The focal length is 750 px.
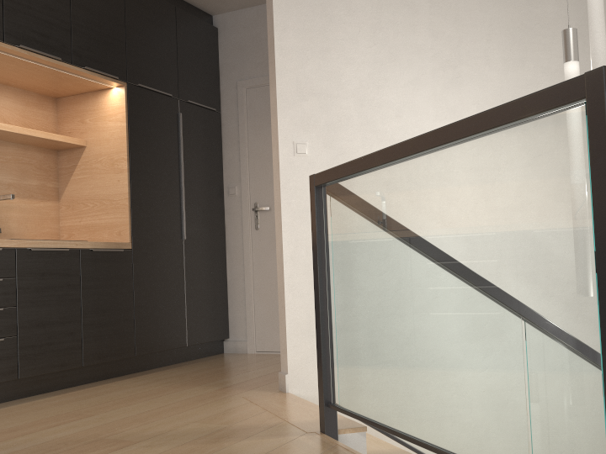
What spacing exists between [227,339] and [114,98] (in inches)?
82.4

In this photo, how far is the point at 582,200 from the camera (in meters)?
1.57

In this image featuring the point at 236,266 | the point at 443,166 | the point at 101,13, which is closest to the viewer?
the point at 443,166

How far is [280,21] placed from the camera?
3.96 metres

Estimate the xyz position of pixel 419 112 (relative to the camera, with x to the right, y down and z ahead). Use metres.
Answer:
(0.65, -0.64, 4.21)

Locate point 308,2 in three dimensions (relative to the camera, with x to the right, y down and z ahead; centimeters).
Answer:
(3, -120, 402)

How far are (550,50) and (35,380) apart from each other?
3.53 m

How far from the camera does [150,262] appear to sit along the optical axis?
493cm

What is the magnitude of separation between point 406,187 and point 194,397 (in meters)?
2.01

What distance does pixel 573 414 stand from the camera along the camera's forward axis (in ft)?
5.28

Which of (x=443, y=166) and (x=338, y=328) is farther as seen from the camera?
(x=338, y=328)

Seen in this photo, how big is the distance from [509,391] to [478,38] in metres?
3.00

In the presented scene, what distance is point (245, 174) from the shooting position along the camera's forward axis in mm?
5800

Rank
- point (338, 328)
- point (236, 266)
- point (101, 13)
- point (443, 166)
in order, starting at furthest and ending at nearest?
point (236, 266)
point (101, 13)
point (338, 328)
point (443, 166)

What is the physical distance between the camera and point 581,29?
463 cm

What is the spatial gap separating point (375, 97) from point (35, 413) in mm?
2395

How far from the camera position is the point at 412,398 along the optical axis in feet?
7.40

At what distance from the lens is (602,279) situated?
4.90 feet

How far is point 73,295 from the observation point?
424 centimetres

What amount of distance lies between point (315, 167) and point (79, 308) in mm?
1609

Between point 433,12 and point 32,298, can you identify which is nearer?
point 32,298

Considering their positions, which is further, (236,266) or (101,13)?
(236,266)

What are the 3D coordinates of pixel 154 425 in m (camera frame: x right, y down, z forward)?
(-0.62, 0.84, 3.09)
